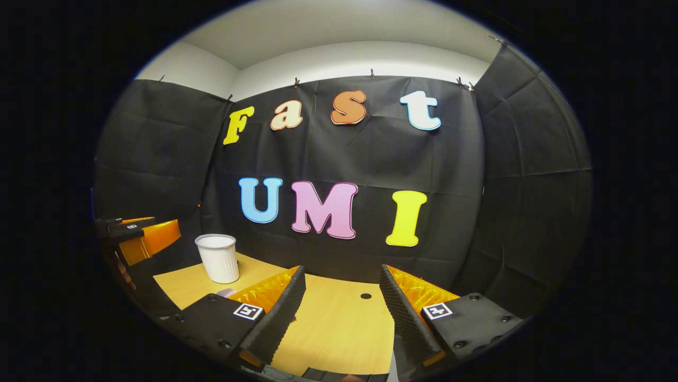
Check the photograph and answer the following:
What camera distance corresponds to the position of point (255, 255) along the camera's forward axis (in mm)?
1043

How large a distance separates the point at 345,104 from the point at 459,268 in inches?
47.36

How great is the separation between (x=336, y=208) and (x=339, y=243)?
214 mm

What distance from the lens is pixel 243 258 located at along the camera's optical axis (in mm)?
1015

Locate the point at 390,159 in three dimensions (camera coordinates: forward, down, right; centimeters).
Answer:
(76.3, -19.1, 23.8)

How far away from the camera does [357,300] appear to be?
2.199 ft

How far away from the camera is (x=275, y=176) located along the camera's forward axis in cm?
93.9

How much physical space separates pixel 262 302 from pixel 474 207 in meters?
0.934

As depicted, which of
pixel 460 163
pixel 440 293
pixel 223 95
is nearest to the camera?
pixel 440 293

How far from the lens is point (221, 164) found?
1.049 m

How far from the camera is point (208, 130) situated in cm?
90.9

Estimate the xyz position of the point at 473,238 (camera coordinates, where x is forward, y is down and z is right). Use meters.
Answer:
(0.665, 0.259, 0.705)

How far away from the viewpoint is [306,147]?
857mm

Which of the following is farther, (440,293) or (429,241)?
(429,241)

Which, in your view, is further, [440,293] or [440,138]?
[440,138]

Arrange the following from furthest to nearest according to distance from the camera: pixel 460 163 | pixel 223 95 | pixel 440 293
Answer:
pixel 223 95 → pixel 460 163 → pixel 440 293

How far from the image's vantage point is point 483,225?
61.2cm

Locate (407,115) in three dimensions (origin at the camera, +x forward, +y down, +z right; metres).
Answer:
(0.725, -0.456, 0.340)

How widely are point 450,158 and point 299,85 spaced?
1.019 metres

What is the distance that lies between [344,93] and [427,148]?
0.564m

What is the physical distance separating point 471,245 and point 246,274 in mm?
1290

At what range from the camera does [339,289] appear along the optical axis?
0.780 m

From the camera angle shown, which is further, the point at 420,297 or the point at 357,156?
the point at 357,156
